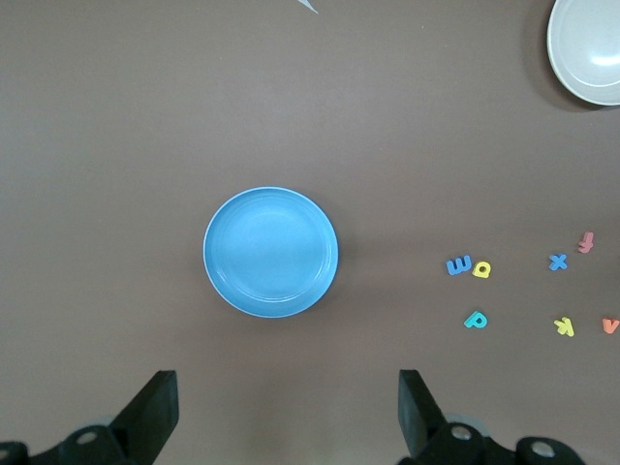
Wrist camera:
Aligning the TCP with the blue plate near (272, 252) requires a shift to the left.
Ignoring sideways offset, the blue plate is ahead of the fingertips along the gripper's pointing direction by 40.9 cm.
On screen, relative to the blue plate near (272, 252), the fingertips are lower.
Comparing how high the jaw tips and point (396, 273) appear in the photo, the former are lower.
